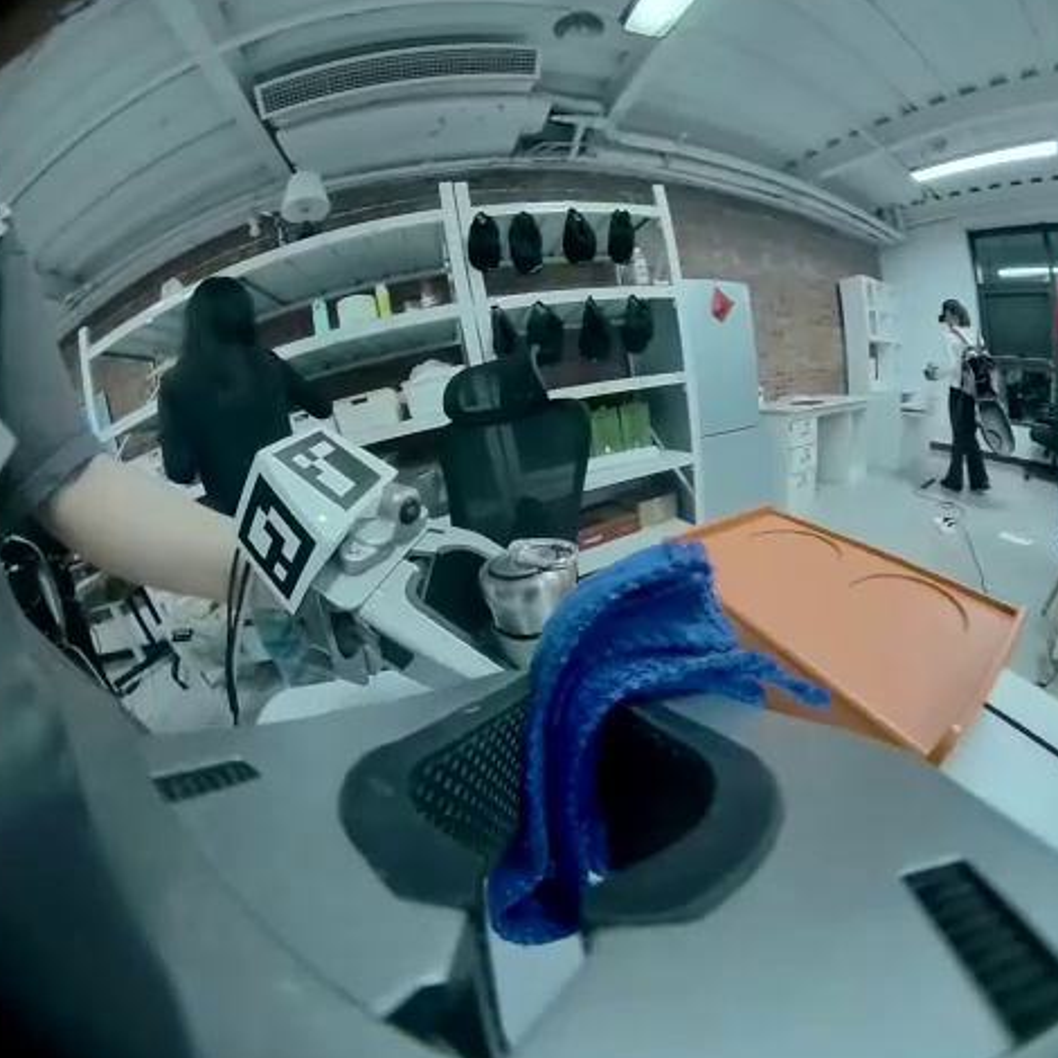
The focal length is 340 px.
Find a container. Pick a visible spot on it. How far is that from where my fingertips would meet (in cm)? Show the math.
Where the fingertips would meet: pixel (554, 664), depth ≈ 10.7 cm
Container: pixel (527, 588), depth ≈ 16.5 cm
Forward = object depth - fingertip depth = 16.5 - 10.7 = 5.8 cm
Right of the fingertips ≈ -1.7 cm
Down from the fingertips ≈ -1.1 cm
Straight-line distance = √(forward² + right² + down²) = √(5.8² + (-1.7)² + (-1.1)²) = 6.1 cm
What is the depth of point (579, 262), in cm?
132.3
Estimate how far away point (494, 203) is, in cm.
168.0
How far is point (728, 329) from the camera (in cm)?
164.5
